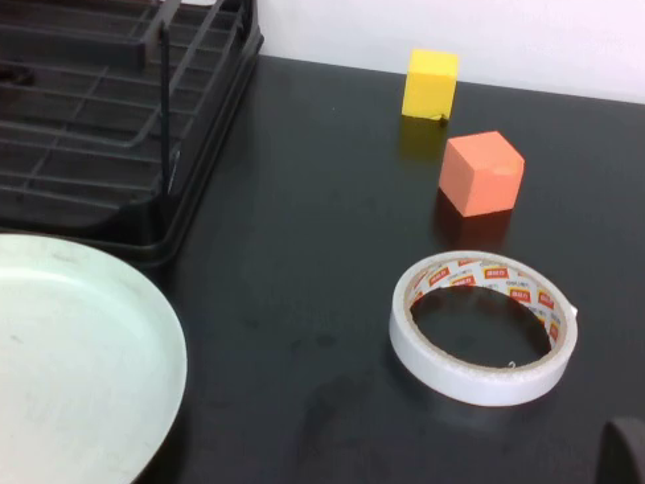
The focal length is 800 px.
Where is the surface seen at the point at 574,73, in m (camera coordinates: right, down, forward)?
(0.211, -0.141, 0.677)

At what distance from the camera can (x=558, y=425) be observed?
0.39 m

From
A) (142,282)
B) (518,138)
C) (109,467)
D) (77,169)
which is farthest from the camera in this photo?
(518,138)

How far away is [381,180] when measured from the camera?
535 millimetres

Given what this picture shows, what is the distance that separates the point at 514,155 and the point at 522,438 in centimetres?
19.5

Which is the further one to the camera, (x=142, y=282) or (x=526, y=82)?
(x=526, y=82)

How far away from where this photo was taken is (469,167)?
49.6 cm

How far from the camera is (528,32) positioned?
660 mm

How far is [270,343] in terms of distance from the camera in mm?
414

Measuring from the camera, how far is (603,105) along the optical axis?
640 millimetres

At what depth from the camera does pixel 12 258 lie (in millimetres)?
430

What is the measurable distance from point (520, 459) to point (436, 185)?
0.708ft

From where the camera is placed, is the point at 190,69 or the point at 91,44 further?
the point at 190,69

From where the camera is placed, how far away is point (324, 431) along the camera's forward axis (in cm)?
37.4

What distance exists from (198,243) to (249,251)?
0.03 meters

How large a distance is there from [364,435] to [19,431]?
15.5cm

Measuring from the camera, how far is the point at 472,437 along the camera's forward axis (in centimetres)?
37.9

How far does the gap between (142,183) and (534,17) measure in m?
0.36

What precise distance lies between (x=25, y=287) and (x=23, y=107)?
0.552 ft

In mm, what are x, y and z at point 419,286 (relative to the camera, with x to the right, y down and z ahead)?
(54, 24, 441)

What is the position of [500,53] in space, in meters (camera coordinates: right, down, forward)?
(0.148, -0.157, 0.673)

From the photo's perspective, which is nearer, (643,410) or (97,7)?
(643,410)

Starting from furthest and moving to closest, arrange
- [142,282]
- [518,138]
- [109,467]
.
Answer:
[518,138], [142,282], [109,467]
